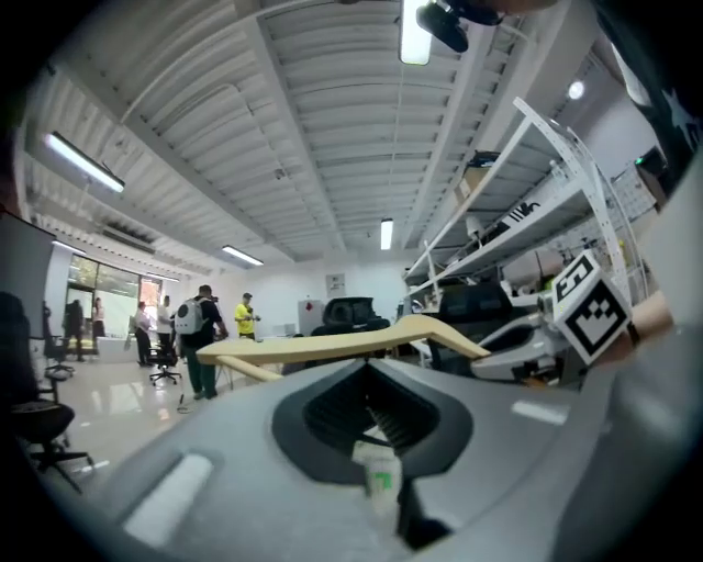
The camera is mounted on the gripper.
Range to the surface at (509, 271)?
2.26 meters.
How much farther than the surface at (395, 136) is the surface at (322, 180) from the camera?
0.53 meters.
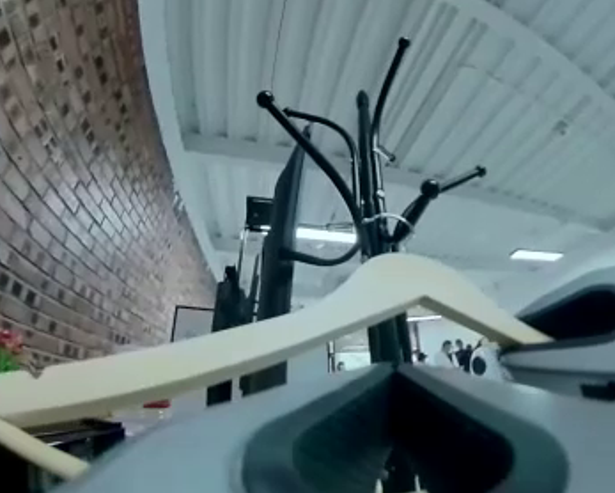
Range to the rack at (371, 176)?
0.38 meters.
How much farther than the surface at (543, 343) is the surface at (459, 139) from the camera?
1.66 meters.
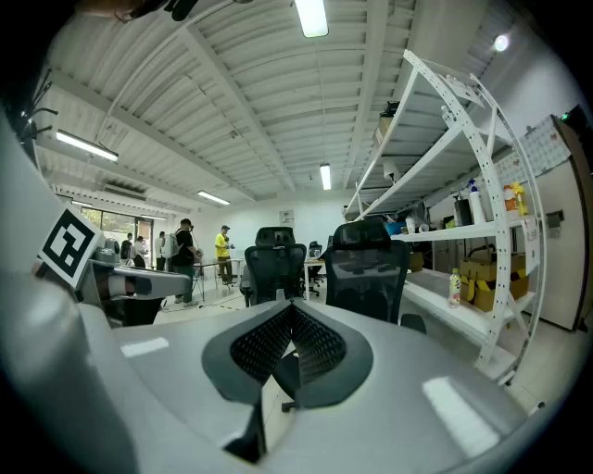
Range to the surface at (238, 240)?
4.25 meters.
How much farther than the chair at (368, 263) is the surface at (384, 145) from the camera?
0.25 meters.
